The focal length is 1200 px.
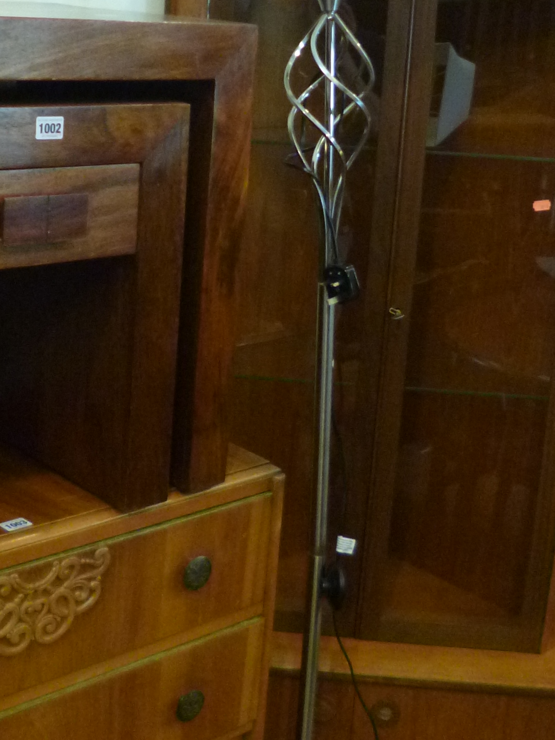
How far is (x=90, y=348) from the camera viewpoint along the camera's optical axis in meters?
1.33

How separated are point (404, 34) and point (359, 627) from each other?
2.93ft

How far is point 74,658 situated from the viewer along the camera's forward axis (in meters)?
1.31

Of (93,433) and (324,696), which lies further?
(324,696)

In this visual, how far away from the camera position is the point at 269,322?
1.78 m

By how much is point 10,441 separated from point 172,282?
13.5 inches

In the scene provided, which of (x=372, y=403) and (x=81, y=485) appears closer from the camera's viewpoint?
(x=81, y=485)

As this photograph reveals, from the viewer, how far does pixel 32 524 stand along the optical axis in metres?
1.26

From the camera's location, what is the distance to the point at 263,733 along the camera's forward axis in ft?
5.60

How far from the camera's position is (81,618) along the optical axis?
1.30 m

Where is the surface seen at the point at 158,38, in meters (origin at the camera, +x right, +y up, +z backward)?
(-0.12, 0.33, -1.17)

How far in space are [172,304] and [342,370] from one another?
0.55 m

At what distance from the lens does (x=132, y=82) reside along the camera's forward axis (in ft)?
4.12

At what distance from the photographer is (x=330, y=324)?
1527 millimetres

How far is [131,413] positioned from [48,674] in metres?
0.29

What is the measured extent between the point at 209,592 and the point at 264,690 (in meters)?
0.19

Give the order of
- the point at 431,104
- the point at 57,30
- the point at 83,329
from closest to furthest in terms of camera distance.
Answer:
the point at 57,30, the point at 83,329, the point at 431,104

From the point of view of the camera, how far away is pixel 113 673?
135cm

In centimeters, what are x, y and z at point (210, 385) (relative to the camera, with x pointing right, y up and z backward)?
(-8, -2, -135)

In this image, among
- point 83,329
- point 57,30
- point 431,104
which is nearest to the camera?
point 57,30

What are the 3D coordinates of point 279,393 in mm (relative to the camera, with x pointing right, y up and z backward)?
(2, -34, -1798)

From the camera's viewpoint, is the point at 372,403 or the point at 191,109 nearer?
the point at 191,109

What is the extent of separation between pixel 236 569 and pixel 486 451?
0.58 metres
